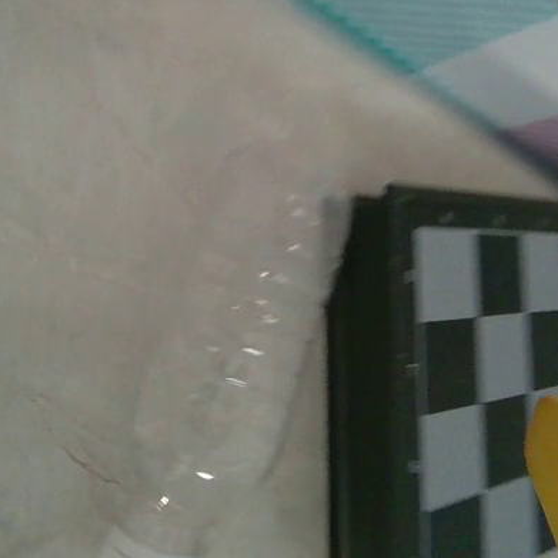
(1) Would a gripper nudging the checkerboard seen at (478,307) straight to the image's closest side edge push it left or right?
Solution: right
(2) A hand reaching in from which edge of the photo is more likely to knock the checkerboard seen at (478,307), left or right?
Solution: right
